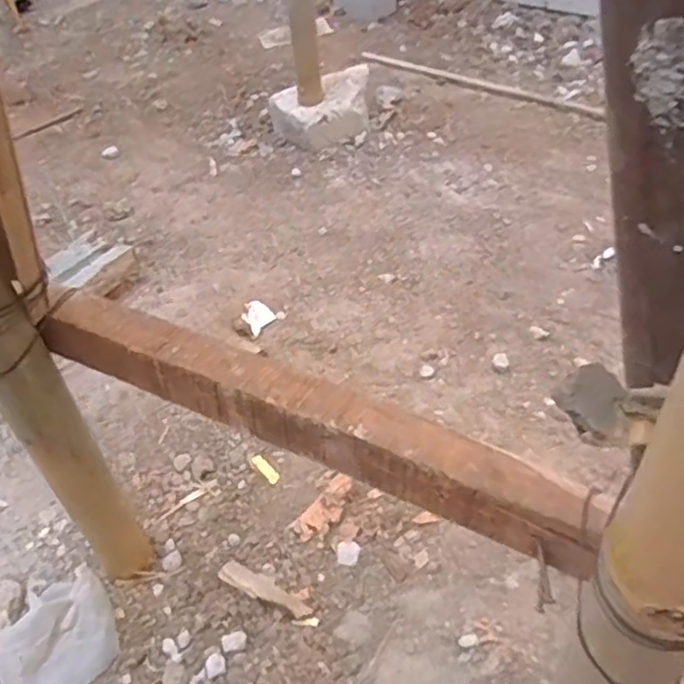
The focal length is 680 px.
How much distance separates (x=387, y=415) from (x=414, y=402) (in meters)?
0.614

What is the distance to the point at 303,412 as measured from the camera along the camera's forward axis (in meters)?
0.457

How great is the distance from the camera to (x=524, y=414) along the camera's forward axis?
101.4cm

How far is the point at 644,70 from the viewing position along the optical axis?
0.201 meters

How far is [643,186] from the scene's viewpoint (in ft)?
0.750

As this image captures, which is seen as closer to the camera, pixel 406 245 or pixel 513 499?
pixel 513 499

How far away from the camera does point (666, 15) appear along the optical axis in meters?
0.188

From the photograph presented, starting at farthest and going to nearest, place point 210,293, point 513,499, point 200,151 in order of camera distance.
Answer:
1. point 200,151
2. point 210,293
3. point 513,499

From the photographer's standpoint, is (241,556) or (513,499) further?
(241,556)

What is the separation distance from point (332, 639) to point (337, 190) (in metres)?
0.919

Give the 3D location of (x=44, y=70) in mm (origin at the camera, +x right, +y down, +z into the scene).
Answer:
(-915, -834, 2071)

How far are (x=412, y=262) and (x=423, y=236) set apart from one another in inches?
3.11

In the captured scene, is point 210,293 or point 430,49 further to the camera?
point 430,49

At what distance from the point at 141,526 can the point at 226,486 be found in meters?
0.121

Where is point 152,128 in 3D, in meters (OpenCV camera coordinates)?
(-0.490, -0.551, 1.744)

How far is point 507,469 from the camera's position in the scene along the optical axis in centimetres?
41.3

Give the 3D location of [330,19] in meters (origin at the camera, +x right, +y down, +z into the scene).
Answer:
(-0.040, -1.124, 2.352)

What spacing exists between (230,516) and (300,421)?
50.3cm

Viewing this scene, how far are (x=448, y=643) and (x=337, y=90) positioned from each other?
1257 millimetres

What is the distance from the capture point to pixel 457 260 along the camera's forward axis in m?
1.264

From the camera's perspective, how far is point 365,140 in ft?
5.189

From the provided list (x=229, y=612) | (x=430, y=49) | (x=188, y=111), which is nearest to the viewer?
(x=229, y=612)

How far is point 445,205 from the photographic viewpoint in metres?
1.394
